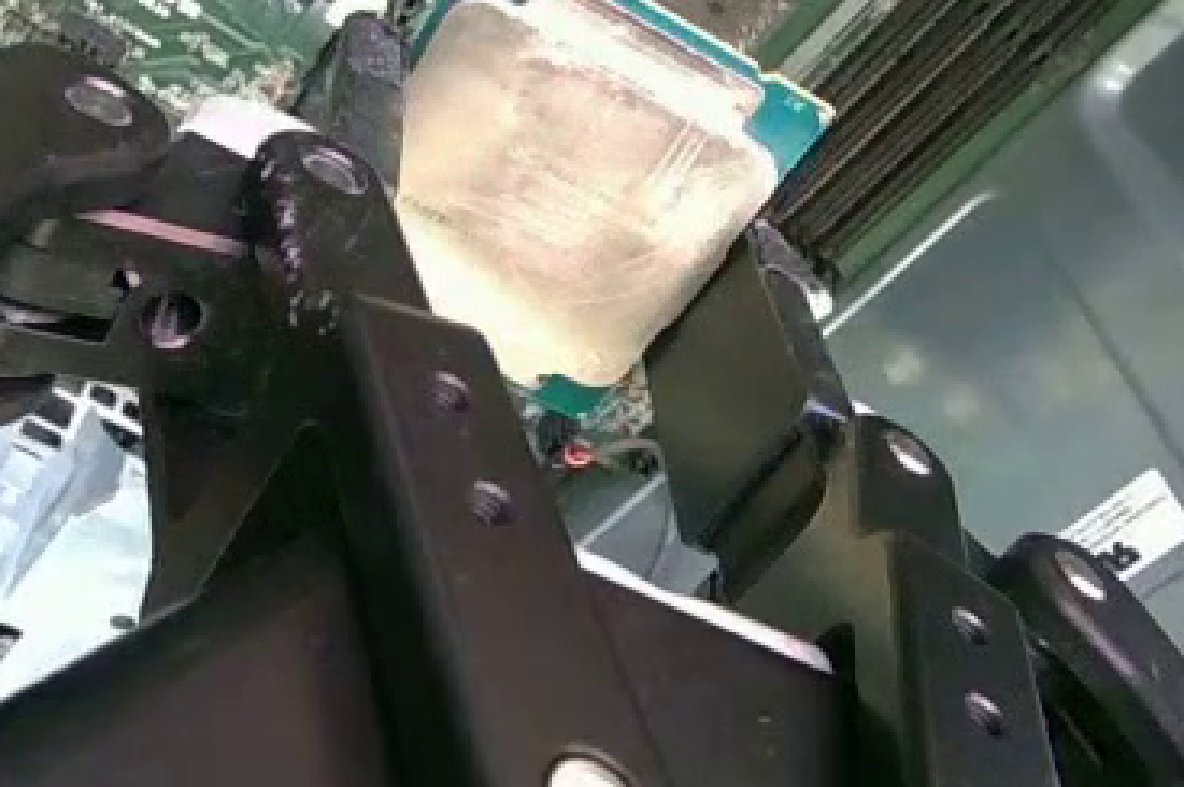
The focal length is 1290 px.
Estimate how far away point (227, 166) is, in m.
0.117
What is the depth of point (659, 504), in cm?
35.5
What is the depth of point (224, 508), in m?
0.097
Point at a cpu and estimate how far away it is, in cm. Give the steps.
Pixel: (579, 182)
Edge pixels: (408, 84), (715, 269)
Span in pixels = sqrt((715 - 408)^2 + (269 - 84)^2) = 358 px
Actual span ≈ 4.2 cm
Distance = focal length * actual span / span in pixels = 1290 * 4.2 / 358 = 15.1 cm
